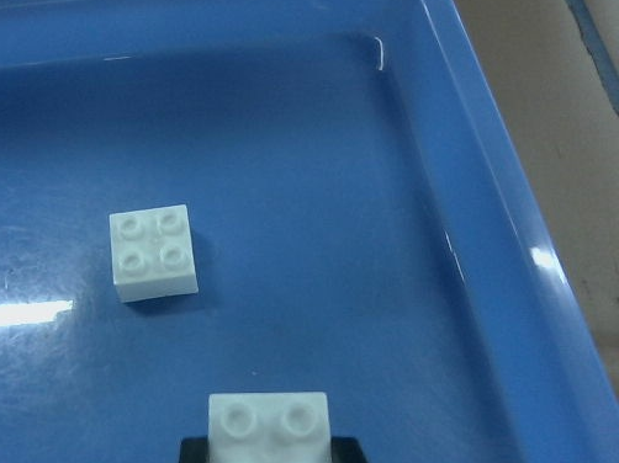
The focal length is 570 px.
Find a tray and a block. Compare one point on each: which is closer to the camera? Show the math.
Tray: at (379, 270), depth: about 24.5 cm
Block: at (269, 440), depth: about 15.0 cm
Comparison: 15.0 < 24.5
Closer: block
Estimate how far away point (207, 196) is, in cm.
26.0
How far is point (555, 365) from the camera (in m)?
0.196
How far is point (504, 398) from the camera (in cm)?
21.8
